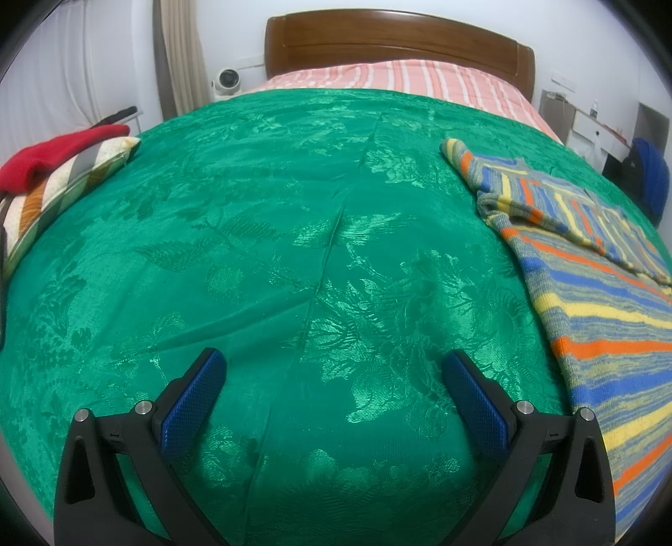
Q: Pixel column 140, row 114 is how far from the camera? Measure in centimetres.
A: about 113.9 centimeters
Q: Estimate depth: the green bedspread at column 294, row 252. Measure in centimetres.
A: about 12.2 centimeters
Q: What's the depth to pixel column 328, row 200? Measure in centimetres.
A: about 15.8 centimeters
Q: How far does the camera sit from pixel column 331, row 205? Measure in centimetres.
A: about 15.3 centimeters
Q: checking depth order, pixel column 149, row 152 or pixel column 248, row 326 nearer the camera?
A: pixel column 248, row 326
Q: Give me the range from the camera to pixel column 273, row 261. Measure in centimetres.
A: about 11.8 centimeters
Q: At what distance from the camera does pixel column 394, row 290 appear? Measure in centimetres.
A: about 10.6 centimeters
